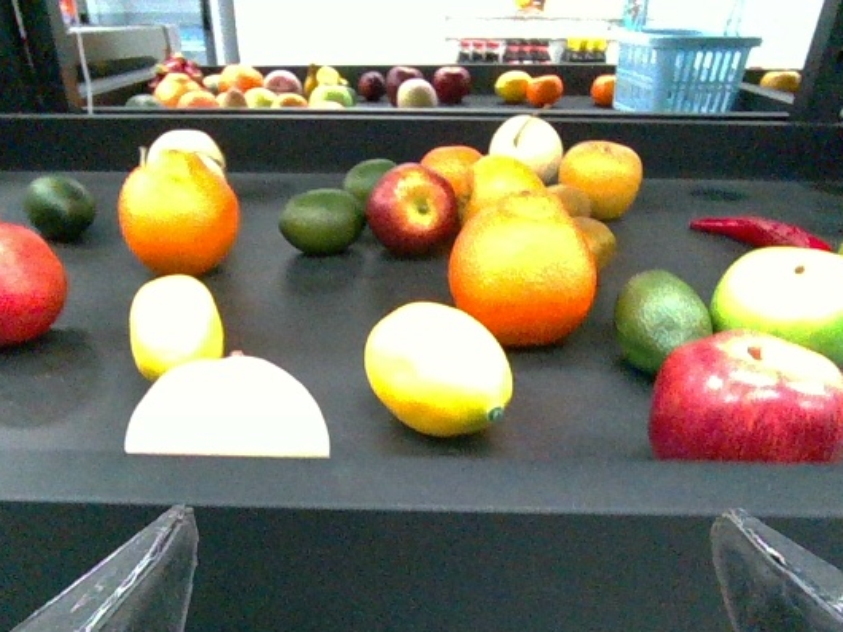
Prompt: Does the lemon at (438, 366) fit in 4 centimeters of space side to side? Return a boolean.
Response: False

Prompt: how far apart the red apple at (749, 400) and the lemon at (438, 366)
In cm, please. Use a full sentence.
Response: A straight line from the red apple at (749, 400) to the lemon at (438, 366) would be 13.5 centimeters long.

Prompt: So which is further, the lemon at (438, 366) or the red apple at (749, 400)? Use a full sentence.
Response: Between the lemon at (438, 366) and the red apple at (749, 400), the one lying at greater depth is the lemon.

Prompt: I want to know how far the red chilli at (756, 234) is from the shelf tray at (366, 257). In cm, please. Reply in plain English.
Response: Straight-line distance, the red chilli at (756, 234) to the shelf tray at (366, 257): 37.0 centimeters.

